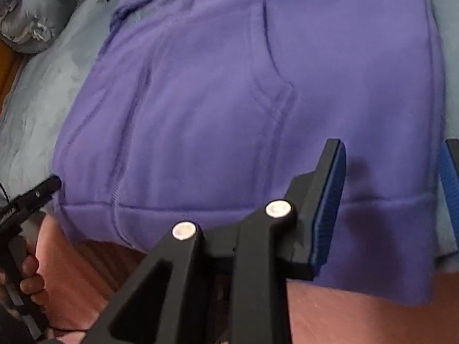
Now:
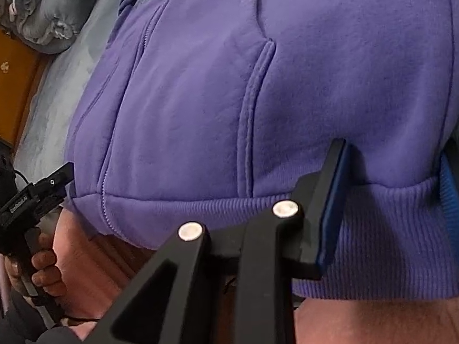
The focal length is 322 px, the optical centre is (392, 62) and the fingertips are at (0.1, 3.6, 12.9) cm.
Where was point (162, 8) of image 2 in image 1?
[167, 35]
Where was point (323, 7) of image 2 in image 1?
[330, 59]
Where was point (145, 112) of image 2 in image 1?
[166, 134]
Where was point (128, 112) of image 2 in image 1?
[145, 132]
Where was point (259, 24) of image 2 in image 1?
[275, 68]
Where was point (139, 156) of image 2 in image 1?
[160, 173]
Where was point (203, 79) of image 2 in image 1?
[228, 111]
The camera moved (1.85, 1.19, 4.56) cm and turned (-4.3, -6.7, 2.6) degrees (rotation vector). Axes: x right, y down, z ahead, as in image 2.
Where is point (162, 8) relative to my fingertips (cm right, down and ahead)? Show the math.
Match in image 1: (167, 35)
Lens distortion: too large to triangulate
Estimated depth: about 23.8 cm
Right of the camera: about -21.2 cm
Down from the camera: about -5.0 cm
From the fingertips = (right, down, depth) - fingertips = (-21.2, -5.0, 23.8) - (0.1, 3.6, 12.9) = (-21.3, -8.6, 10.9) cm
Between the fingers? no
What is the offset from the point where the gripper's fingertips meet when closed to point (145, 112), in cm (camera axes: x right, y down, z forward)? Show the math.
Match in image 1: (166, 134)
Lens distortion: too large to triangulate
Estimated depth: about 15.5 cm
Right of the camera: about -15.3 cm
Down from the camera: about 3.1 cm
From the fingertips = (right, down, depth) - fingertips = (-15.3, 3.1, 15.5) - (0.1, 3.6, 12.9) = (-15.4, -0.5, 2.6) cm
Between the fingers? no
